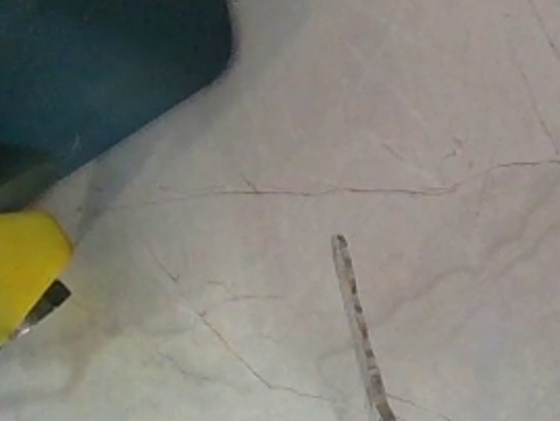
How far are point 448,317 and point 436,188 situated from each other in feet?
0.097

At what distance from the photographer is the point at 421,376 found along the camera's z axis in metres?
0.188

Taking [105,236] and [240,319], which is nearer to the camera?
[240,319]

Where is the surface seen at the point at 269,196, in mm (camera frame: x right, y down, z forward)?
(-2, -4, 219)

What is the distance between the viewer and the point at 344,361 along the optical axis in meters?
0.202

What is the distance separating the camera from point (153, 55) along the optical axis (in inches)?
8.19

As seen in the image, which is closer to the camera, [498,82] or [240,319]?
[498,82]

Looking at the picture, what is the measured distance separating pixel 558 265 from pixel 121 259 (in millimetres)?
140

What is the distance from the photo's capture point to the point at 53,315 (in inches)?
11.04

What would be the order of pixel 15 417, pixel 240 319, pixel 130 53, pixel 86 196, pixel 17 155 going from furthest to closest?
pixel 15 417 > pixel 86 196 > pixel 17 155 > pixel 240 319 > pixel 130 53

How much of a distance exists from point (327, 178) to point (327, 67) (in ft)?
0.092

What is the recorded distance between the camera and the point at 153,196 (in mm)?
249

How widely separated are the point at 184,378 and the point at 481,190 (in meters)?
0.107

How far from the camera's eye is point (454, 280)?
7.16 inches

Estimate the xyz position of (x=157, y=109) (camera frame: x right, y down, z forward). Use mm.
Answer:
(-34, -29, 239)

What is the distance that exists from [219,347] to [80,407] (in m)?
0.065

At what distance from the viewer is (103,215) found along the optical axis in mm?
265

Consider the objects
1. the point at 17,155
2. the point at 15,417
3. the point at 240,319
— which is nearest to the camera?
the point at 240,319

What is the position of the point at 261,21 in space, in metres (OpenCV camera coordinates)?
(-0.005, -0.051, 0.222)

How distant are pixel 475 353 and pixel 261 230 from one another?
0.227 feet

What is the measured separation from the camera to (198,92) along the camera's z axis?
237 millimetres

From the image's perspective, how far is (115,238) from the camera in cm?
26.0

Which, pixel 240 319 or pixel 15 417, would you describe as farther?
pixel 15 417
